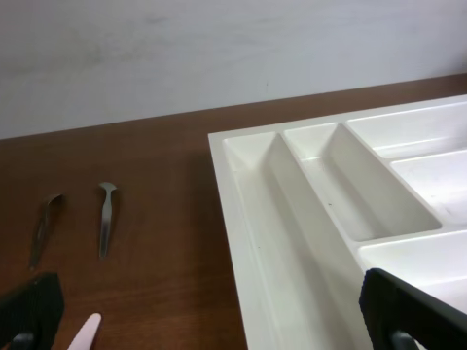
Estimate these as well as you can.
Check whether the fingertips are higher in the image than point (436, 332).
yes
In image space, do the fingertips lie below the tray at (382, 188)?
yes
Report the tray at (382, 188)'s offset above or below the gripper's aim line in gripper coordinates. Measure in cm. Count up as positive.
-9
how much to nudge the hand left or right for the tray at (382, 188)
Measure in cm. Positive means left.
-18
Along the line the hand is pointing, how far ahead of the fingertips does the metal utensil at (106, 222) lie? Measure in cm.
24
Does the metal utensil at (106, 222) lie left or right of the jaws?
left
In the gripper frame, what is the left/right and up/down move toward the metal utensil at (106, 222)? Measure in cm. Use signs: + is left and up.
(13, -14)
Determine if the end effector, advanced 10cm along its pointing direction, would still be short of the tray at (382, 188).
yes
